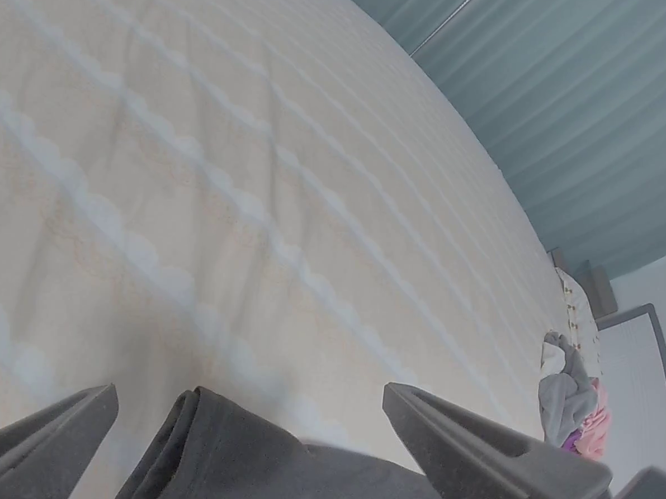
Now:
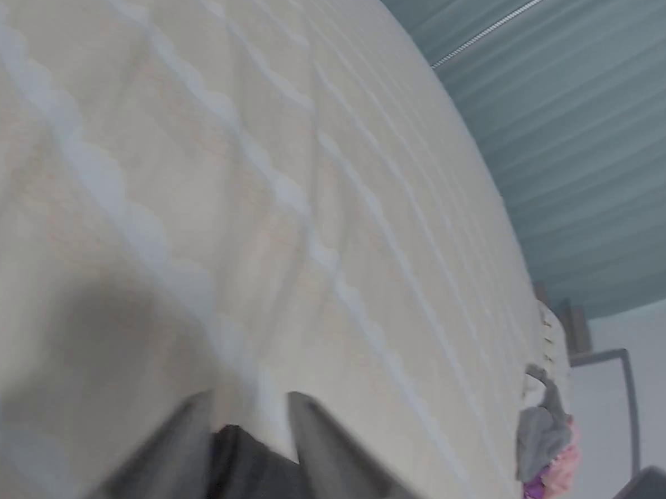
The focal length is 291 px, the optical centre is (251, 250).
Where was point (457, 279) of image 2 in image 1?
[441, 255]
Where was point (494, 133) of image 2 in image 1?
[483, 107]
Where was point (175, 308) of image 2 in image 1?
[167, 301]
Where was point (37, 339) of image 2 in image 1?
[73, 329]
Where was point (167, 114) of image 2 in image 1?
[147, 161]
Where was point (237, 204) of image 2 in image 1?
[208, 221]
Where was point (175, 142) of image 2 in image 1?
[155, 182]
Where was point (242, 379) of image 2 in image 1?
[223, 350]
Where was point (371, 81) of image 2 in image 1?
[333, 88]
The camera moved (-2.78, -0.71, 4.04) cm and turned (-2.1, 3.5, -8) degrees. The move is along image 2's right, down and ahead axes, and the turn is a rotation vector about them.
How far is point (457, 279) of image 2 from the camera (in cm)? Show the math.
In image 1: (441, 255)
Lens distortion: too large to triangulate
Estimated depth ≈ 29.2 cm
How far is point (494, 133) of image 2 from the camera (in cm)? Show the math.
In image 1: (483, 107)
Lens distortion: too large to triangulate
Estimated depth ≈ 104.2 cm
